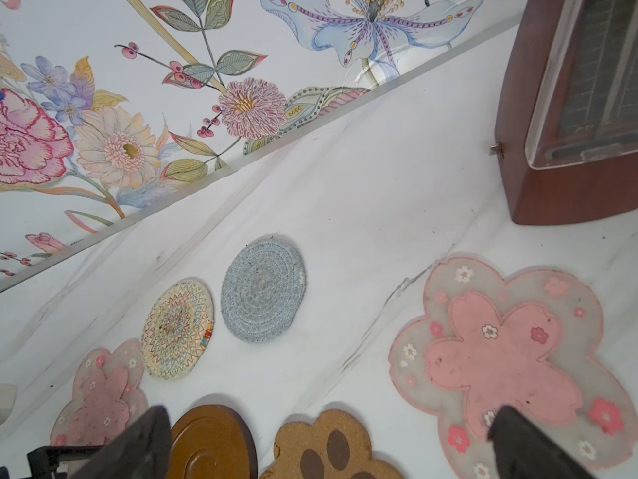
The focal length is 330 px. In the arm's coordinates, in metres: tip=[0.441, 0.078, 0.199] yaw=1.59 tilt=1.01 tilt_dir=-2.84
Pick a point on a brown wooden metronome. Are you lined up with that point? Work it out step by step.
Brown wooden metronome: pixel (605, 89)
Where the gripper would land if lowered straight down: (425, 421)
Gap right in the image ≈ 0.135 m
Gap up in the image ≈ 0.149 m
Image right, in the arm's axes = (cos(yaw), sin(yaw)) = (cos(1.59), sin(1.59)) = (-0.019, 1.000)
Image up, in the arm's axes = (-sin(yaw), cos(yaw)) = (-1.000, -0.019)
Move = gap right × image right + gap up × image up = 0.135 × (-0.019, 1.000) + 0.149 × (-1.000, -0.019) = (-0.152, 0.132) m
Target = tip + move = (0.441, 0.078) + (-0.152, 0.132) = (0.289, 0.210) m
Distance to move = √((-0.152)² + 0.132²) = 0.201 m
Lined up (within 0.02 m)? 0.201 ≥ 0.02, so no
